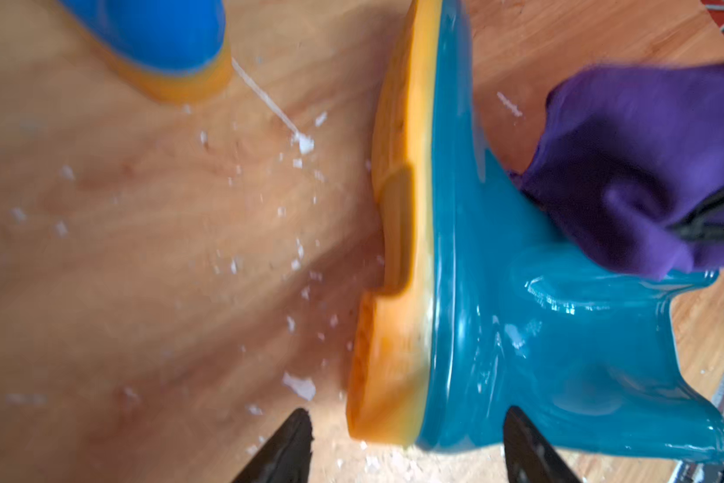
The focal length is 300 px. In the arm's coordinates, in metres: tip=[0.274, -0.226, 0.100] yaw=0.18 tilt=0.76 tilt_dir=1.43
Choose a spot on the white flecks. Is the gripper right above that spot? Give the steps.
White flecks: at (299, 386)
Where the gripper would land: (384, 404)
Error right in the image ≈ -0.035 m
Error up in the image ≈ 0.000 m
Image right, in the arm's axes = (cos(yaw), sin(yaw)) = (cos(0.18), sin(0.18)) = (0.984, 0.179)
Image up, in the arm's axes = (-sin(yaw), cos(yaw)) = (-0.179, 0.984)
Move = error right × image right + error up × image up = -0.035 × (0.984, 0.179) + 0.000 × (-0.179, 0.984) = (-0.034, -0.006) m
Target = tip + move = (0.274, -0.226) + (-0.034, -0.006) = (0.240, -0.232) m
Length of the move = √((-0.034)² + (-0.006)²) = 0.035 m
Lined up (within 0.02 m)? 0.035 ≥ 0.02, so no
